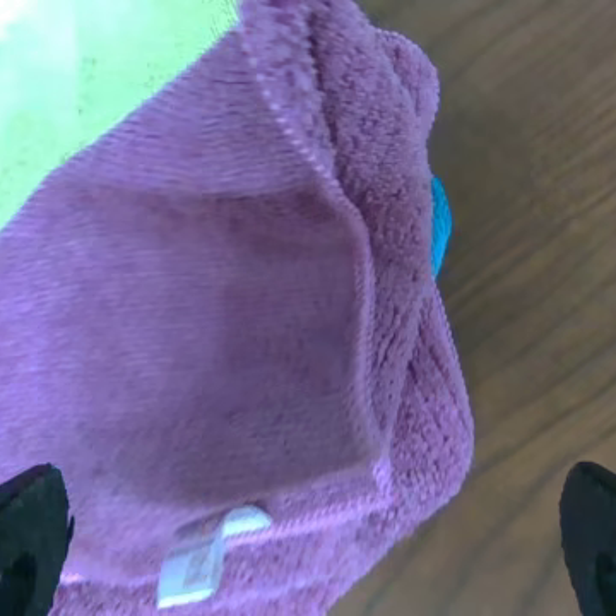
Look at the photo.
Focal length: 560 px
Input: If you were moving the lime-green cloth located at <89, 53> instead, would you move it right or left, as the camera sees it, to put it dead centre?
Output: right
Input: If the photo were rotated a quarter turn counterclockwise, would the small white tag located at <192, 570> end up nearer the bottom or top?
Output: bottom
